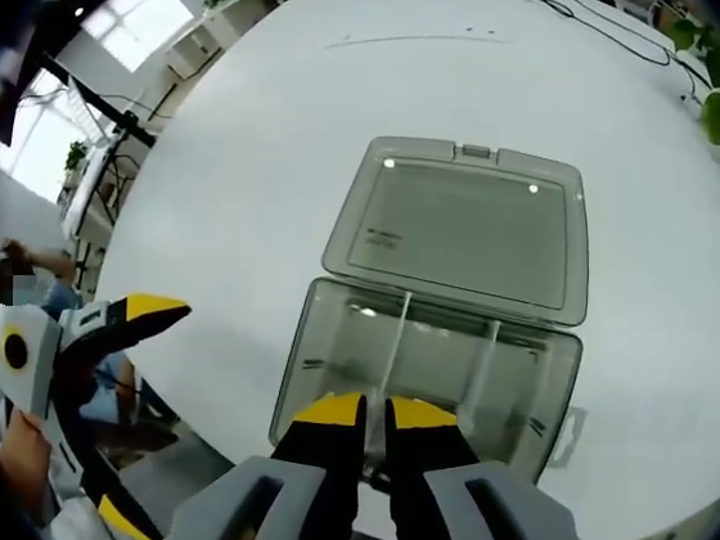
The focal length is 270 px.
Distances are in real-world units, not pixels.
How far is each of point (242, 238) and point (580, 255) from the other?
0.287 metres

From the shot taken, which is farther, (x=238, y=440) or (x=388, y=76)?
(x=388, y=76)

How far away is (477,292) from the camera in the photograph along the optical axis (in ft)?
0.481

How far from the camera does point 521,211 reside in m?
0.154

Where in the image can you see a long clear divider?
(394, 334)

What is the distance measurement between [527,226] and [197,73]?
4.818 m

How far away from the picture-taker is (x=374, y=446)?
16.5cm

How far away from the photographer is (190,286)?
0.884 ft

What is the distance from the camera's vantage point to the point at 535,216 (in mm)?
150

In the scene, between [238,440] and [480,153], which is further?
[238,440]

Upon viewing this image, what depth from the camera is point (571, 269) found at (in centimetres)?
12.9

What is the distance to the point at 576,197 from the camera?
13.7 centimetres

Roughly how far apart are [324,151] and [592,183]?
0.255 m

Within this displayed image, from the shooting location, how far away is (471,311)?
0.127m

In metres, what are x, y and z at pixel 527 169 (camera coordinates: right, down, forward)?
(0.118, -0.073, 0.156)

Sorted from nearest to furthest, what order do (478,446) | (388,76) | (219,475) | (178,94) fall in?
1. (478,446)
2. (219,475)
3. (388,76)
4. (178,94)

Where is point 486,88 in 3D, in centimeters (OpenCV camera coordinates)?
(13.1, -19.5, 21.8)

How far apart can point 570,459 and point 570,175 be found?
20.6 cm
